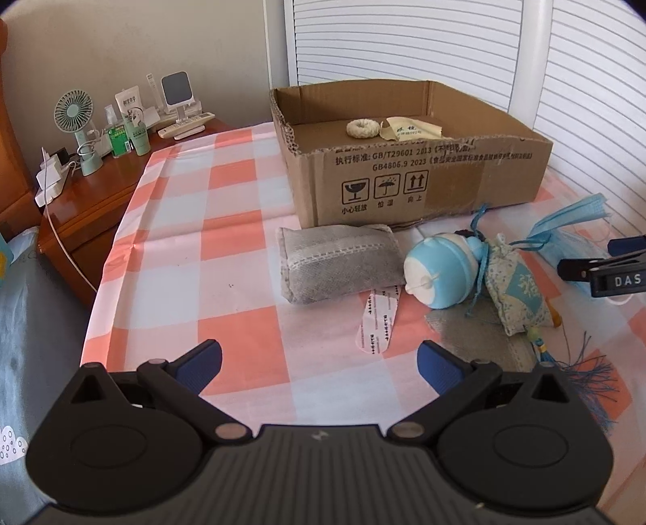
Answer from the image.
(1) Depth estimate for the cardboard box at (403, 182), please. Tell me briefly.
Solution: Roughly 20.8cm.
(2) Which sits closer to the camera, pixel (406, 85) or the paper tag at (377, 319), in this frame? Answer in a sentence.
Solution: The paper tag at (377, 319) is nearer the lens.
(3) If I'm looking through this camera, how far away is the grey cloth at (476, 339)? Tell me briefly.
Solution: Close to 15.2cm.
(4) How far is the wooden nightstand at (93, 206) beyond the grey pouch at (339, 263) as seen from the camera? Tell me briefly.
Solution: Around 22.1cm deeper.
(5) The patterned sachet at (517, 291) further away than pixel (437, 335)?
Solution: No.
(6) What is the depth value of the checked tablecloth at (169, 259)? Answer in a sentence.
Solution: The depth is 23.0cm.
